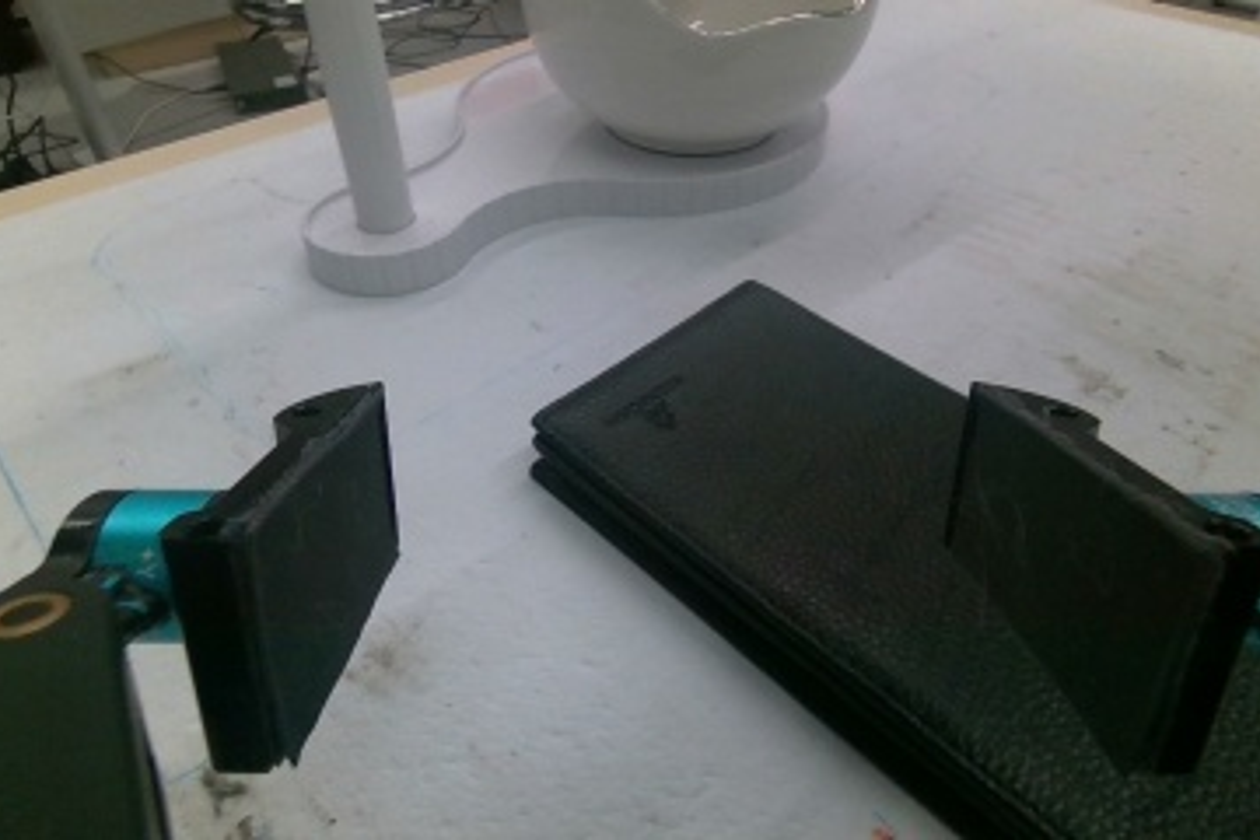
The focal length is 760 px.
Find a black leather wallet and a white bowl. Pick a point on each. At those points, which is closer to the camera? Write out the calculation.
Black leather wallet: at (750, 453), depth ≈ 18.6 cm
White bowl: at (694, 75), depth ≈ 26.0 cm
Compare the depths: 18.6 < 26.0
Answer: black leather wallet
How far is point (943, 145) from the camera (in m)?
0.35
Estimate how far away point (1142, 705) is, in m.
0.07
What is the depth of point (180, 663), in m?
0.16
